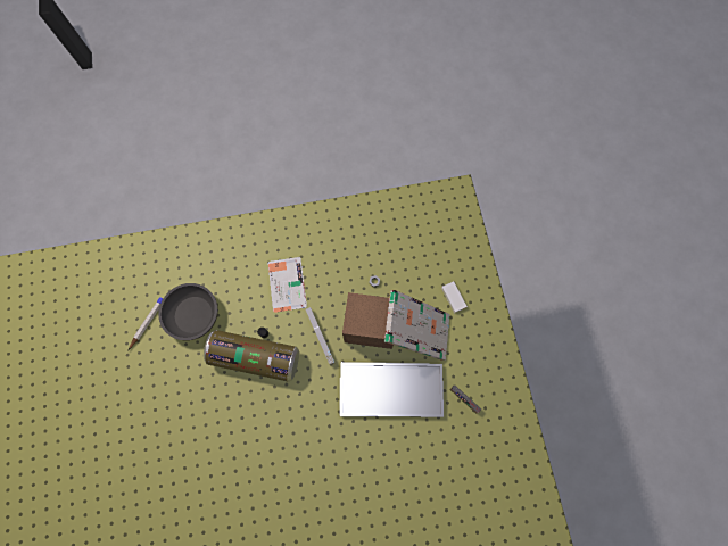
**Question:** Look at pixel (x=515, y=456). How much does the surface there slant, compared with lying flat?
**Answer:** 0 degrees

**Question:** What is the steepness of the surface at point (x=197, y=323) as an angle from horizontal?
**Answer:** 1 degree

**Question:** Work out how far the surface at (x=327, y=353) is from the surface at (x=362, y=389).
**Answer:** 8 centimeters

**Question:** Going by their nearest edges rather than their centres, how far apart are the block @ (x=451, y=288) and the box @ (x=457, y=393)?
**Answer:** 11 centimeters

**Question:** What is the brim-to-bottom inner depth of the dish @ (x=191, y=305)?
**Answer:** 3 centimeters

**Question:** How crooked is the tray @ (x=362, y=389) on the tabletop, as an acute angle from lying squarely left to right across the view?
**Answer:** 1 degree

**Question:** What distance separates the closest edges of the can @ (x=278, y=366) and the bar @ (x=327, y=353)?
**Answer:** 3 centimeters

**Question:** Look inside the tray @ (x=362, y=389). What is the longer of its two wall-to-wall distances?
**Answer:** 15 centimeters

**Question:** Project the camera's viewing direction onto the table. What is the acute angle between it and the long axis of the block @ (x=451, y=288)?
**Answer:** 25 degrees

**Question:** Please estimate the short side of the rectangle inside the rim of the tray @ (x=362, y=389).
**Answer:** 7 centimeters

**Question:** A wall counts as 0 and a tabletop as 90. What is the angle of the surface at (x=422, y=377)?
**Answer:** 90 degrees

